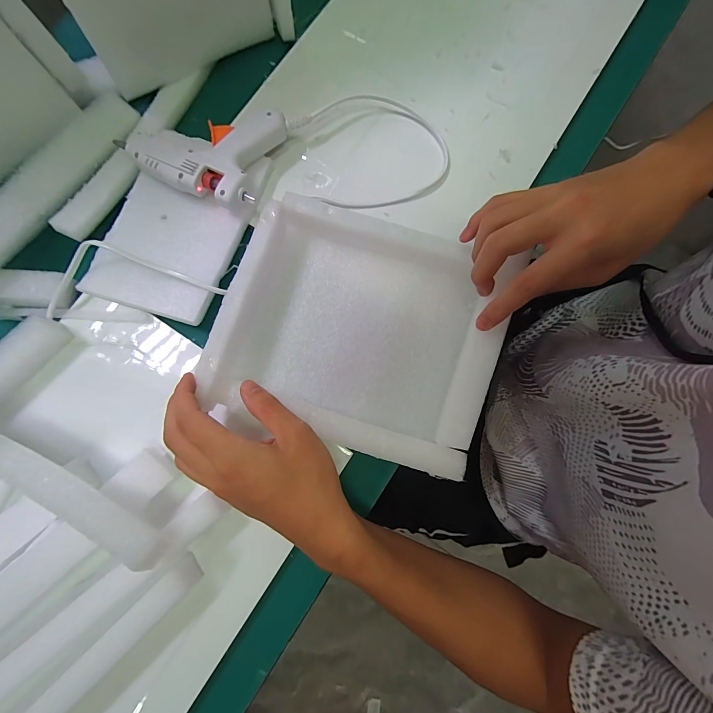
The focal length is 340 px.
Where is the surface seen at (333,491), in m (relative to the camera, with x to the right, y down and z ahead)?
(-0.015, 0.087, 0.219)

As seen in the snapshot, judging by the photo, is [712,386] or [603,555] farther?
[603,555]

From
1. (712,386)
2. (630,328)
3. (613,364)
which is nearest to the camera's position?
(712,386)

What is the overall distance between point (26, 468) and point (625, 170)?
44.7cm

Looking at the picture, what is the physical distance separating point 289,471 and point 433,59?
0.446m

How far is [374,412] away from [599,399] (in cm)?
16.9

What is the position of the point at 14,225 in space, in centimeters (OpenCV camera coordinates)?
(-32.0, -12.2, 31.5)

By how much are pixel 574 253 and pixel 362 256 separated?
6.49 inches

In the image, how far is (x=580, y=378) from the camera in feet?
0.859

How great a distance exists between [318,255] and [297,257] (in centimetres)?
1.9

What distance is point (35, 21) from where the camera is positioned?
0.293 metres

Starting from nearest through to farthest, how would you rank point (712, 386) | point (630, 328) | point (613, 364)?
point (712, 386) < point (613, 364) < point (630, 328)

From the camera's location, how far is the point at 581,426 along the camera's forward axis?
0.942 ft

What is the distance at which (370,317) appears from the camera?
11.79 inches

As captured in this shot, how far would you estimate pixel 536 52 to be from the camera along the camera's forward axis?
1.211ft

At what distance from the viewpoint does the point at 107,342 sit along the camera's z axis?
317 millimetres

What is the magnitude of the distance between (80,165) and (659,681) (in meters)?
0.602

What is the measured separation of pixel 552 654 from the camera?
261 millimetres

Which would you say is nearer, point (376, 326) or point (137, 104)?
point (376, 326)

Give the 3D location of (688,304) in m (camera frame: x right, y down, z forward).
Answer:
(0.219, -0.034, 0.223)

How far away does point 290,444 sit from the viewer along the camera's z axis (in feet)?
0.737

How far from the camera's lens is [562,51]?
37.0 centimetres

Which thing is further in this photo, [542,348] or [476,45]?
[476,45]
